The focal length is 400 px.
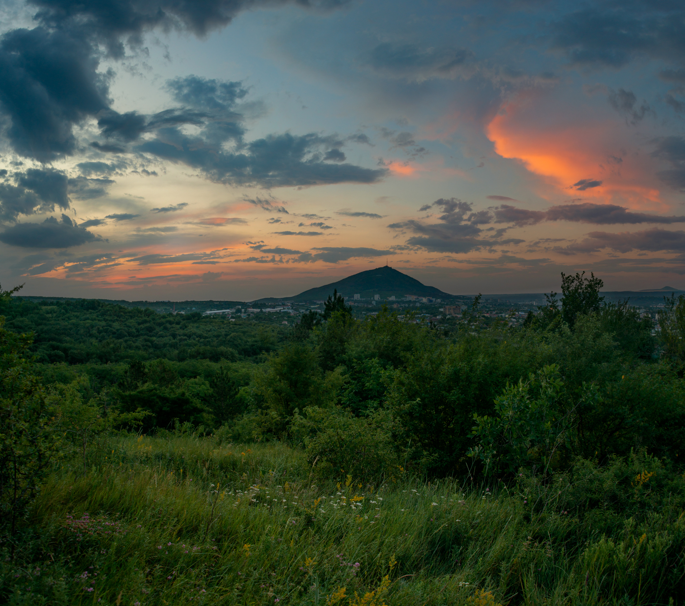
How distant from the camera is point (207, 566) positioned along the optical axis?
295 cm

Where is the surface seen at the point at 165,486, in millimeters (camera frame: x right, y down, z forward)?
(-1865, 1937, 4214)

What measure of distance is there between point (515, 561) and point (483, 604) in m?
0.94

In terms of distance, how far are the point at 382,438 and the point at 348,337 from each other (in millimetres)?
21173

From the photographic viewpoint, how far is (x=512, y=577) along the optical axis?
335cm

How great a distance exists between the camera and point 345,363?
23947 mm

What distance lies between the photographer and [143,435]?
48.1 feet

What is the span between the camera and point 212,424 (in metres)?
24.5

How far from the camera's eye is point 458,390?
8.03 metres

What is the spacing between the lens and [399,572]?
3.29 m

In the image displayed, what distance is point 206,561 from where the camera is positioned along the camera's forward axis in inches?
117

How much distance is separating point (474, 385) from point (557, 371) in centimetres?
185

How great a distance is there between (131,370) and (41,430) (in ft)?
112

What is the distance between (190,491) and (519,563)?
3236 mm

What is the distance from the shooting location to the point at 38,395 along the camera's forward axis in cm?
286

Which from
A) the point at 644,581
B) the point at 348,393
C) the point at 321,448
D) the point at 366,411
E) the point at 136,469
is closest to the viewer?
the point at 644,581

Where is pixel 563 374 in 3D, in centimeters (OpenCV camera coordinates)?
(468, 153, 842)

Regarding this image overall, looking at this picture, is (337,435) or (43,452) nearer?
(43,452)

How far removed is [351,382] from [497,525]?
16.4 metres

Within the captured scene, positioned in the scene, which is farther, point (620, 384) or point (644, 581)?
point (620, 384)

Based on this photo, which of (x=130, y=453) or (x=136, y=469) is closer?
(x=136, y=469)

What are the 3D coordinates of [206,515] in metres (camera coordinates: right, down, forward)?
(-1.21, 1.90, 3.56)

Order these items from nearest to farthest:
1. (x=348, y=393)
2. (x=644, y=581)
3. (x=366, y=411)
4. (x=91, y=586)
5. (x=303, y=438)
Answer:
(x=91, y=586)
(x=644, y=581)
(x=303, y=438)
(x=366, y=411)
(x=348, y=393)
